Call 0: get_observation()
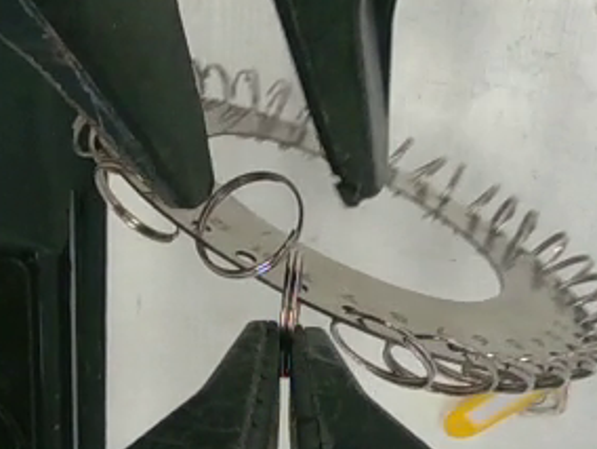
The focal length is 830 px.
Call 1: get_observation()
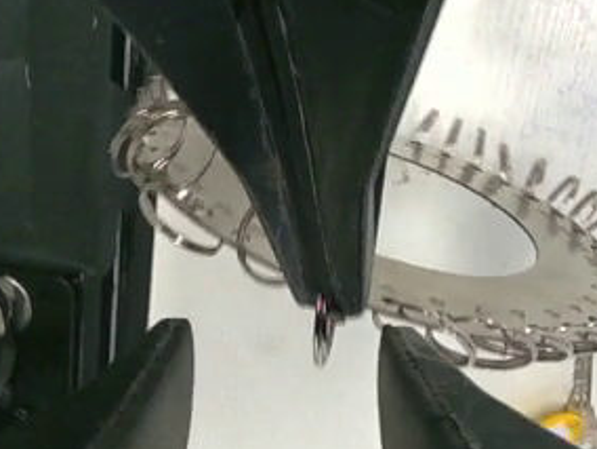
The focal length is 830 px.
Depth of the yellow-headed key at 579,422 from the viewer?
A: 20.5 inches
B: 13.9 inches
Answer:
B
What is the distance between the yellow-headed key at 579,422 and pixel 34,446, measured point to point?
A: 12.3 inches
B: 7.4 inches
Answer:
A
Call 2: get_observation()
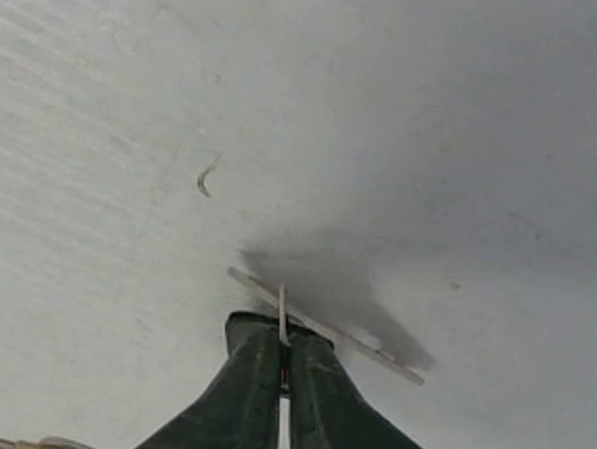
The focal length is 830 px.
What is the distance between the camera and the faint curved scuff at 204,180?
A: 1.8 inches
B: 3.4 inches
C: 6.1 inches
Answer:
C
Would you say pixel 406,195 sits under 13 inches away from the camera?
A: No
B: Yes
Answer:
B
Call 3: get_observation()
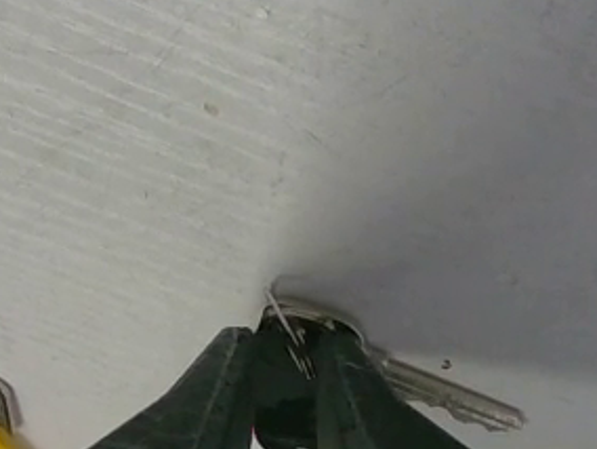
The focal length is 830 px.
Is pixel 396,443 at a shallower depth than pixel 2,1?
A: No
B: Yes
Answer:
B
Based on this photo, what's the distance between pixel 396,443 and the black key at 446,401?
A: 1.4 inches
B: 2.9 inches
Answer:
B
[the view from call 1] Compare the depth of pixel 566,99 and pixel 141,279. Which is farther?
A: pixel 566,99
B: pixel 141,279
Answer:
B
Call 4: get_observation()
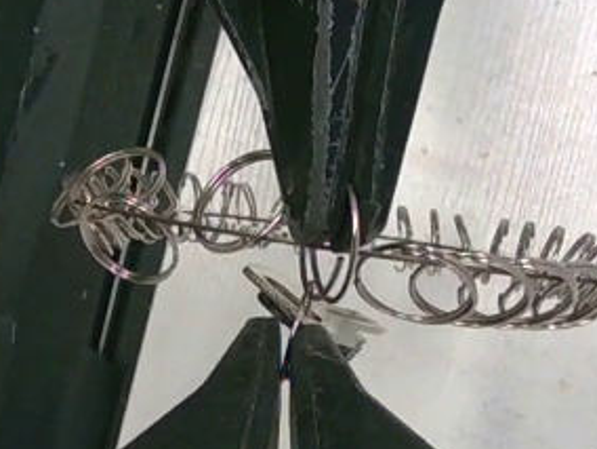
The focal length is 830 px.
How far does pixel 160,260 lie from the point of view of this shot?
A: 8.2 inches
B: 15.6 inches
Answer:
B
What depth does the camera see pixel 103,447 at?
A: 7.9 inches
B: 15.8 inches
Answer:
B
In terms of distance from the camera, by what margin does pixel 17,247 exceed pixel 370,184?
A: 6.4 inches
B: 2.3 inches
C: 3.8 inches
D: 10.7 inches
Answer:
D
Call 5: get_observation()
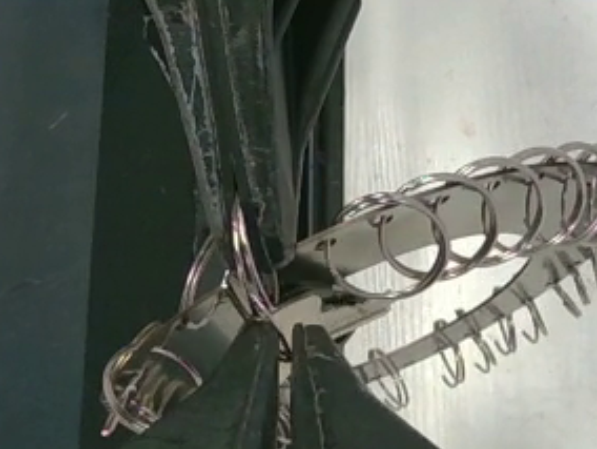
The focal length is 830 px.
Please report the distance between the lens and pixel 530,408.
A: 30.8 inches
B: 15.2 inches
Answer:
B
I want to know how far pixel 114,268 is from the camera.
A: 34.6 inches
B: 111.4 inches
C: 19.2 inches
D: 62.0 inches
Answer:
C
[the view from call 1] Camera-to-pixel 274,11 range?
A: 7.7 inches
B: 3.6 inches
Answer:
B
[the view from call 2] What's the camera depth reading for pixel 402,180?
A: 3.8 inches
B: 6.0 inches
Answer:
B
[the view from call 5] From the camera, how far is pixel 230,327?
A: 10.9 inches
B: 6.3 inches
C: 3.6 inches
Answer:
B
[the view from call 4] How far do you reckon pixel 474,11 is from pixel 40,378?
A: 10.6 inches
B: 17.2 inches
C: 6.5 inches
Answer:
A
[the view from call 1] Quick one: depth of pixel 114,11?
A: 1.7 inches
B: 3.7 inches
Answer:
B
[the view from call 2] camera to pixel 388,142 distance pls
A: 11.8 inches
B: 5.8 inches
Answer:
B
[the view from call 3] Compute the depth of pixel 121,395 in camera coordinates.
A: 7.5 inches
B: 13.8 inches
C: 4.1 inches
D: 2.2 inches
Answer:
A
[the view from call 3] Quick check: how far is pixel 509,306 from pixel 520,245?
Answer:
0.5 inches
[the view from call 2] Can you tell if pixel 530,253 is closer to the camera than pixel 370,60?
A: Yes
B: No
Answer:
B
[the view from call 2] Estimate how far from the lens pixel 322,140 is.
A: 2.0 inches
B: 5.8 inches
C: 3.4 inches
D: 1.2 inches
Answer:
B
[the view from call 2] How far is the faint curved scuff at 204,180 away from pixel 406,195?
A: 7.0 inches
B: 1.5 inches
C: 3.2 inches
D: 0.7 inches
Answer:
B
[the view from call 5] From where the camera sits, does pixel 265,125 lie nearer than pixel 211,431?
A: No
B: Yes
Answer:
A
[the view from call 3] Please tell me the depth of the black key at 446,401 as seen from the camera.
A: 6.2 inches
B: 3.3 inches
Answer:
A
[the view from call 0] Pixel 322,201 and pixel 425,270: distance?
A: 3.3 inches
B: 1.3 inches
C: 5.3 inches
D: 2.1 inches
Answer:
D
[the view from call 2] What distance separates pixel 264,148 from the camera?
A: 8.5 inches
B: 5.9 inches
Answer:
B
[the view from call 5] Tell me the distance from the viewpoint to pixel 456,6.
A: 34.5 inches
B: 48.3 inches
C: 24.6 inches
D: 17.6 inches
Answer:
D
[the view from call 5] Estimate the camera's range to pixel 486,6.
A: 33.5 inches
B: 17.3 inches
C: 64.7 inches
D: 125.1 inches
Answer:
B
